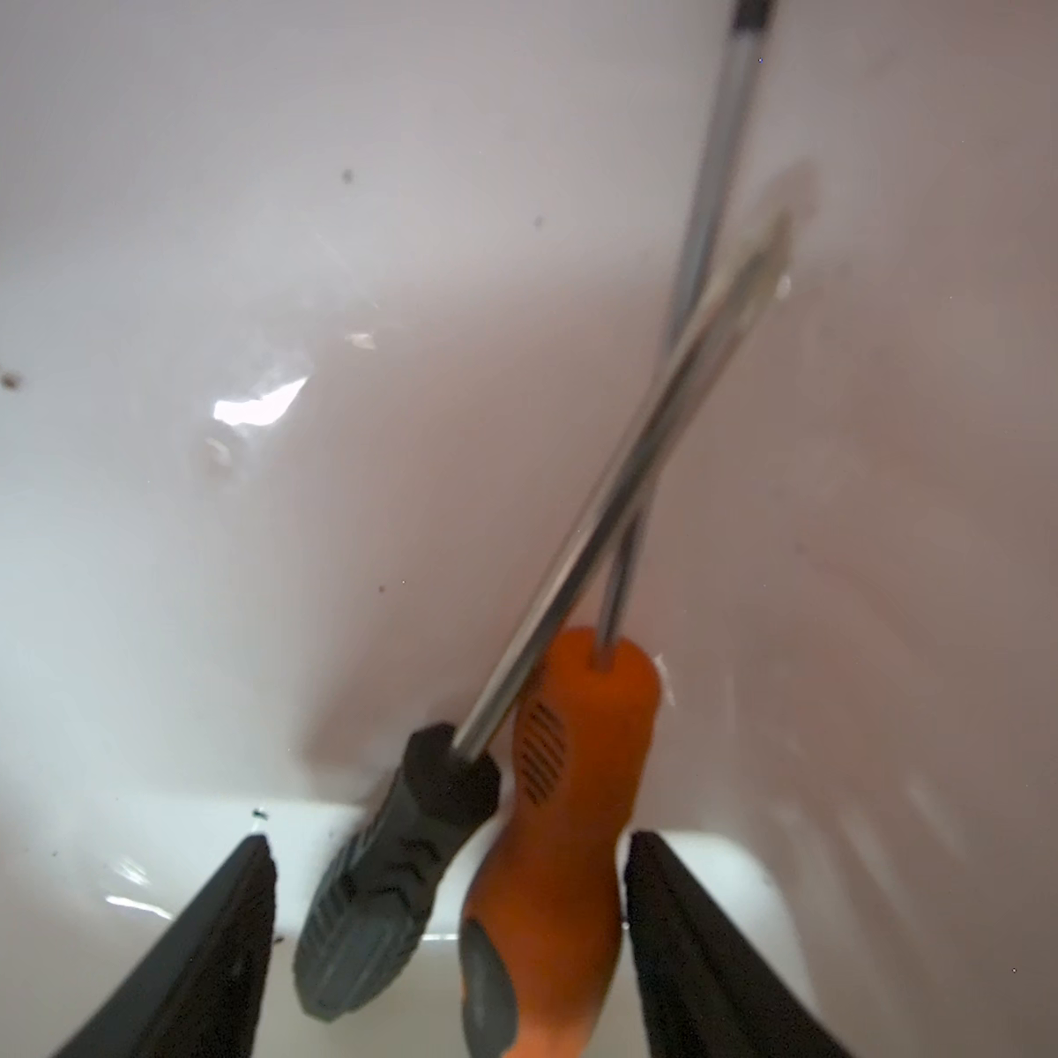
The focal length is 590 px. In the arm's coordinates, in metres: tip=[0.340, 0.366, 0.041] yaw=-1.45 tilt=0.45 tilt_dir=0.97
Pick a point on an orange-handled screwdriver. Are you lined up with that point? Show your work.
Orange-handled screwdriver: pixel (541, 909)
Where the gripper would land: (480, 845)
Error right in the image ≈ 0.012 m
Error up in the image ≈ -0.004 m
Image right, in the arm's axes = (cos(yaw), sin(yaw)) = (cos(-1.45), sin(-1.45)) = (0.121, -0.993)
Image up, in the arm's axes = (-sin(yaw), cos(yaw)) = (0.993, 0.121)
Move = error right × image right + error up × image up = 0.012 × (0.121, -0.993) + (-0.004) × (0.993, 0.121) = (-0.003, -0.012) m
Target = tip + move = (0.340, 0.366) + (-0.003, -0.012) = (0.337, 0.354) m
Length of the move = √((-0.003)² + (-0.012)²) = 0.012 m
Lined up (within 0.02 m)? 0.012 < 0.02, so yes
